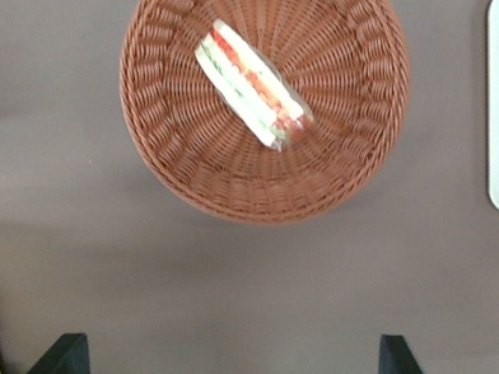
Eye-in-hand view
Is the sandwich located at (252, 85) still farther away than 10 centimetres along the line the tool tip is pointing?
Yep.
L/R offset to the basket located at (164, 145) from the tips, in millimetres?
I'd say 104 millimetres to the left.
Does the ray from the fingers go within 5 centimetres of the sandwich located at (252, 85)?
Nope.
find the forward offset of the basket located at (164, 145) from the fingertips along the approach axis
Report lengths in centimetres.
It's 38 centimetres.
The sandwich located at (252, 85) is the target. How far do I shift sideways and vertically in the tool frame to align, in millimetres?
Move the gripper 6 millimetres to the left and 93 millimetres up.
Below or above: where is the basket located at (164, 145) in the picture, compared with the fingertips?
In the picture, the basket located at (164, 145) is above the fingertips.
